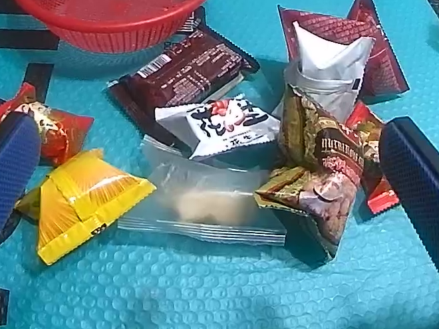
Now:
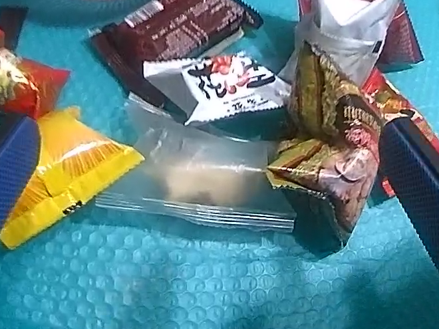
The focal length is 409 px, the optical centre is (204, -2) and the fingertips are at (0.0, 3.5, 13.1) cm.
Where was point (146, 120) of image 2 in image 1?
[158, 157]
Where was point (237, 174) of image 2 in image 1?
[234, 198]
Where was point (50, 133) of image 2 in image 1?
[78, 170]
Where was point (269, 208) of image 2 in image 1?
[264, 226]
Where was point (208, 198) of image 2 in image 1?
[212, 219]
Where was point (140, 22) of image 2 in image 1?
[151, 74]
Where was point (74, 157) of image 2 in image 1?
[99, 189]
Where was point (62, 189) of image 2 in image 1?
[90, 215]
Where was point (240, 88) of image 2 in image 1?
[237, 127]
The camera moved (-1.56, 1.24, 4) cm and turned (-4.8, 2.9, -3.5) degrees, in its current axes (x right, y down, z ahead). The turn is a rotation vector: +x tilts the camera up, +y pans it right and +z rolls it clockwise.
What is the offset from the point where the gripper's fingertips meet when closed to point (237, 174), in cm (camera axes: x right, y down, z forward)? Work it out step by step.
Match in image 1: (234, 198)
Lens distortion: large, but it mostly cancels out here
Corrected for the turn = (234, 198) rotated by (4.8, -2.9, 3.5) degrees = (202, 158)
Shift in x = 202 - 237 = -35 px
Pixels from centre = 202 - 204 = -2 px
Depth = (focal length · move right - pixels from centre · move ahead) / shift = (409 · (-1.56) - (-2) · 4) / (-35) = (-638.04 - (-8)) / (-35) = -630.04 / (-35) = 18.0 cm
Right of the camera ≈ 1.6 cm
Down from the camera ≈ 8.3 cm
Offset = (right, down, depth) - fingertips = (1.6, 8.3, 18.0) - (0.0, 3.5, 13.1) = (1.6, 4.8, 4.9) cm
If I closed now, would that point be between the fingertips? no
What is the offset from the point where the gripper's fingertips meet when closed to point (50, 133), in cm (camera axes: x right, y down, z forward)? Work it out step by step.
Match in image 1: (78, 170)
Lens distortion: too large to triangulate
Depth ≈ 17.4 cm
Right of the camera ≈ -7.2 cm
Down from the camera ≈ 6.3 cm
Offset = (right, down, depth) - fingertips = (-7.2, 6.3, 17.4) - (0.0, 3.5, 13.1) = (-7.2, 2.8, 4.3) cm
If I closed now, would that point be between the fingertips? no
